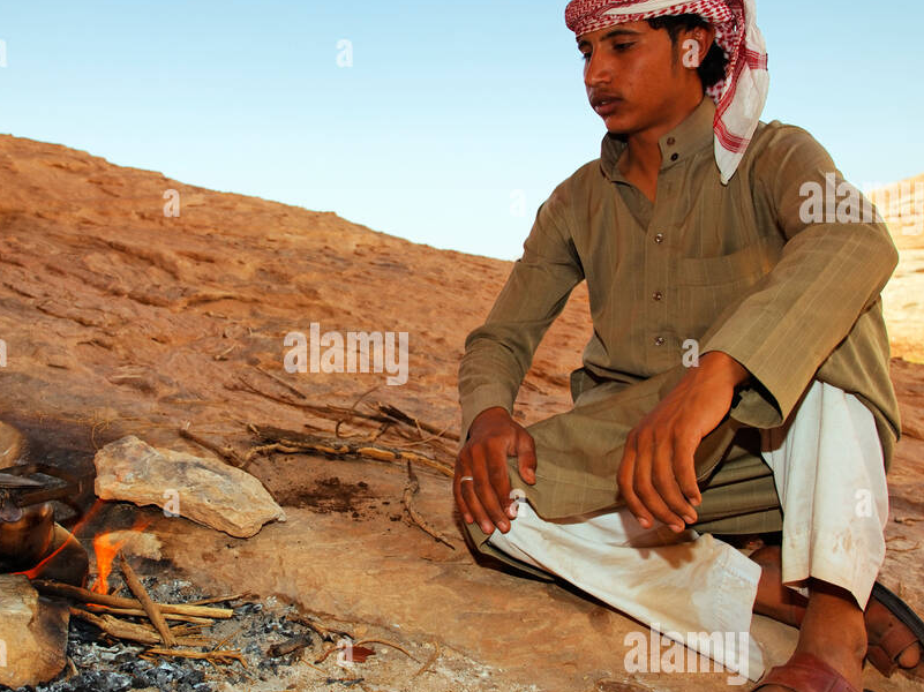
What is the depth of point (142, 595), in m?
2.72
